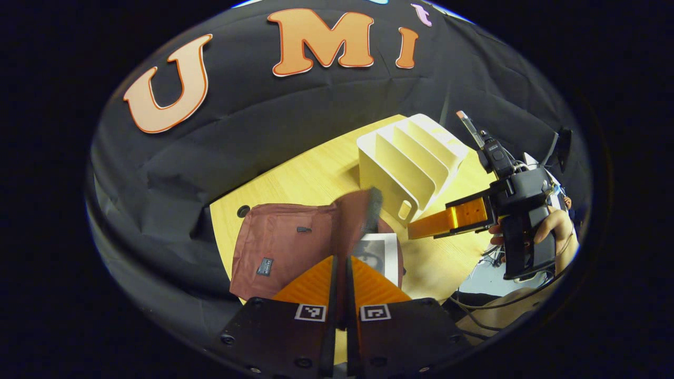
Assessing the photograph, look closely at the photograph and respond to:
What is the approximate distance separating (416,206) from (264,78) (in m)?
0.54

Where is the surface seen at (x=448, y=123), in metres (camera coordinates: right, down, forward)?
(0.858, -0.593, 0.979)

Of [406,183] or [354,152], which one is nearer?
[406,183]

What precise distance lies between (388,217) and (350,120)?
1.660 feet

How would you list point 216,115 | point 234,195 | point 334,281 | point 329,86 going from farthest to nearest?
point 234,195, point 329,86, point 216,115, point 334,281

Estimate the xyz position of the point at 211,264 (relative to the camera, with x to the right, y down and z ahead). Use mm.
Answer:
(-479, 316, 459)

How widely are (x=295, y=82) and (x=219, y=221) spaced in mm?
602

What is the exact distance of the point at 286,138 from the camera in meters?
0.57

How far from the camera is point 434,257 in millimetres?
370

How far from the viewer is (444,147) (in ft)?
1.48

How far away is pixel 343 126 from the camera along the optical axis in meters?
0.70

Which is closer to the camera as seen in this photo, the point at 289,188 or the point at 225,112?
the point at 225,112

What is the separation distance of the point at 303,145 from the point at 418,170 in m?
0.46

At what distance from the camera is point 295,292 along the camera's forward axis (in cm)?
8.3

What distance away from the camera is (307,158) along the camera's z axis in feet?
2.23

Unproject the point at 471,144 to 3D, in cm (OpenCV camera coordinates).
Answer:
(113.4, -45.5, 101.9)

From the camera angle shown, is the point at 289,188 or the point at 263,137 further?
the point at 289,188

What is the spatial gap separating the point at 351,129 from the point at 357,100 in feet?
0.58

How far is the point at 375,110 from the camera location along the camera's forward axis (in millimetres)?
717

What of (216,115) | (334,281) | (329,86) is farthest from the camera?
(329,86)

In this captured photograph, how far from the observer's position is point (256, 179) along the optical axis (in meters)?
0.63

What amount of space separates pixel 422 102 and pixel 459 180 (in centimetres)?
72.0

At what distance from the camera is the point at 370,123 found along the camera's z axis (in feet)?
2.60
